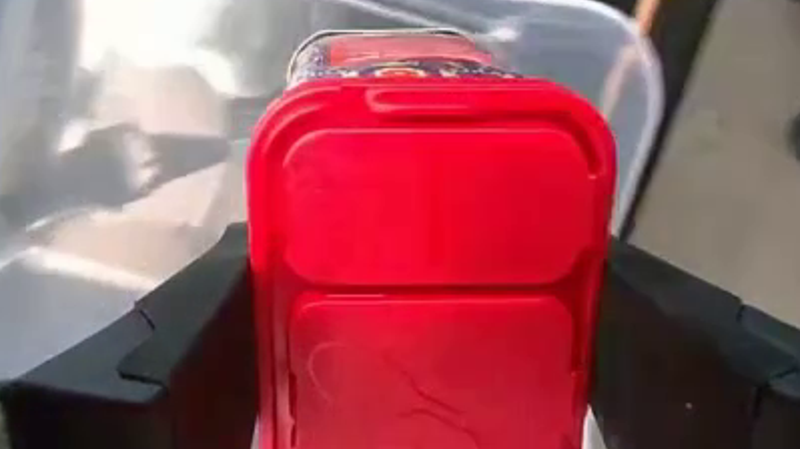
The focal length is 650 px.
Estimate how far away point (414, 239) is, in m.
0.086
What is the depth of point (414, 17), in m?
0.237
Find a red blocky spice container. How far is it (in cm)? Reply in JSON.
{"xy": [428, 279], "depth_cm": 8.7}
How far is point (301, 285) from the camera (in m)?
0.087
